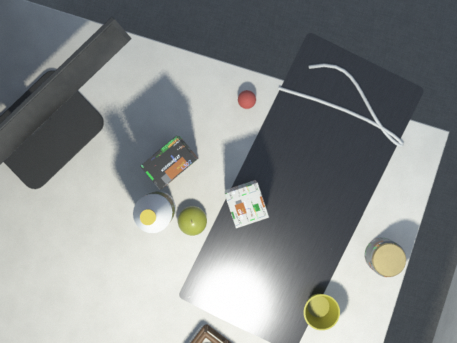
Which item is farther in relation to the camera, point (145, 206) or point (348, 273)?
point (348, 273)

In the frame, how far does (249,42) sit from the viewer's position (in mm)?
2956

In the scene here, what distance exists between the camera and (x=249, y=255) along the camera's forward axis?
2352 mm

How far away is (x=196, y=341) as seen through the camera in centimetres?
225.3

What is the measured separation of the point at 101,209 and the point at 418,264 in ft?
3.33

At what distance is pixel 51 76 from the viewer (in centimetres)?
189.6

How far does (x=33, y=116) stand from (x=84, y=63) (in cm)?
14.3

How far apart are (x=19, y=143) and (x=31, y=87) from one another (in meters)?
0.18

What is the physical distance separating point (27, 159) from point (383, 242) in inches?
30.31

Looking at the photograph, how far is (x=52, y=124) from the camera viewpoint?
2.34m

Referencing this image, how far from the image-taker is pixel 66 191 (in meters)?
2.35

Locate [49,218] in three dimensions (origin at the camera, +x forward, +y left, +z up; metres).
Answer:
(2.351, 0.383, -0.100)

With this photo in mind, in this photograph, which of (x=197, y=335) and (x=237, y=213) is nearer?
(x=237, y=213)

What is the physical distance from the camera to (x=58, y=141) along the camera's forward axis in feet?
7.67

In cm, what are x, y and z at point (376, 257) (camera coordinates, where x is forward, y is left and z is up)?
(223.7, -30.2, -17.5)

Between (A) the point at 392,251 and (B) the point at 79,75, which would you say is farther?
(A) the point at 392,251

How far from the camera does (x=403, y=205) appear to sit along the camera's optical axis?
2.35 metres
